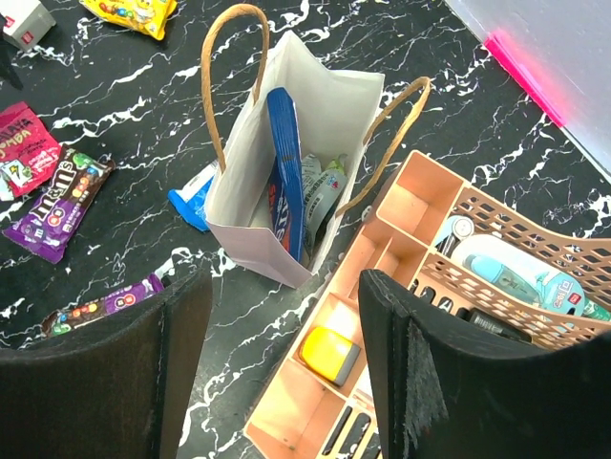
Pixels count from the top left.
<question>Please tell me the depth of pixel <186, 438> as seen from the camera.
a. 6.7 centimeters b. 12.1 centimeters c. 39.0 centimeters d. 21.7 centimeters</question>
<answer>c</answer>
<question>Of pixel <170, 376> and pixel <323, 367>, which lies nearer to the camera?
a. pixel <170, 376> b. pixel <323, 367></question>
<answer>a</answer>
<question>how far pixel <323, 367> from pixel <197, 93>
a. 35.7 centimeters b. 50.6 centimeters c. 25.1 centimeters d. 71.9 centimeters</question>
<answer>a</answer>
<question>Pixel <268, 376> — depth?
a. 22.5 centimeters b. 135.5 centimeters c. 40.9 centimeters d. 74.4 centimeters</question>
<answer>c</answer>
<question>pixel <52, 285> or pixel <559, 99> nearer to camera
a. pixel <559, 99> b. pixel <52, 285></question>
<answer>b</answer>
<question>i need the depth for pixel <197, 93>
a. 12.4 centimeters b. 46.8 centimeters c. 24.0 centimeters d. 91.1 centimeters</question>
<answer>b</answer>
